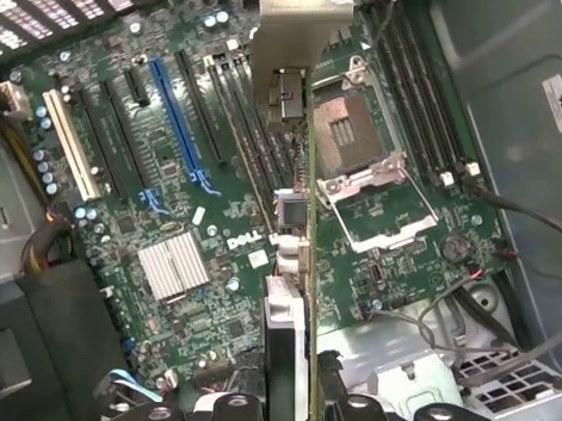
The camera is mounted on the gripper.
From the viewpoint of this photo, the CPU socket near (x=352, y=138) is 36.4 cm away.
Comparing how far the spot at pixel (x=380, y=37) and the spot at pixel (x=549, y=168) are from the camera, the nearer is the spot at pixel (x=549, y=168).
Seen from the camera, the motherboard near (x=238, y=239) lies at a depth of 36.4 cm.
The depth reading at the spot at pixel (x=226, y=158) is 36.1 cm.
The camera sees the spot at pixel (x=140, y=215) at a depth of 36.2 cm.
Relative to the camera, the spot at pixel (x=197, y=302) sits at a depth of 36.4 cm.
